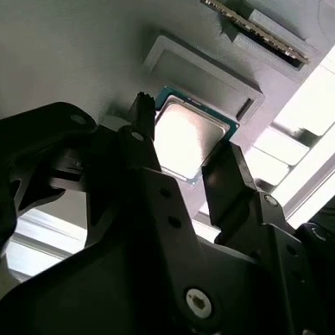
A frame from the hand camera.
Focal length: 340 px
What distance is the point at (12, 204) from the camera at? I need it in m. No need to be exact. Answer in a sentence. The estimated depth of the point at (12, 204) from the camera is 0.07 metres.
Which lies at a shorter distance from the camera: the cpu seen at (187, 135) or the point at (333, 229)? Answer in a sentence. Comparing the cpu seen at (187, 135) with the point at (333, 229), the nearer to the camera is the cpu seen at (187, 135).
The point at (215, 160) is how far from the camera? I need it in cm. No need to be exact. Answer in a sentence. Looking through the camera, the point at (215, 160) is about 16 centimetres away.
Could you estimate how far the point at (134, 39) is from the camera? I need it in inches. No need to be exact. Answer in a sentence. From the lens, the point at (134, 39) is about 6 inches away.
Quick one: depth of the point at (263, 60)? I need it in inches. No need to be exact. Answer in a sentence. The range from the camera to the point at (263, 60) is 6 inches.
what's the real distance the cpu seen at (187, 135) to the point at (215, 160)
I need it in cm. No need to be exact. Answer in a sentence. Going straight from the cpu seen at (187, 135) to the point at (215, 160) covers 2 centimetres.
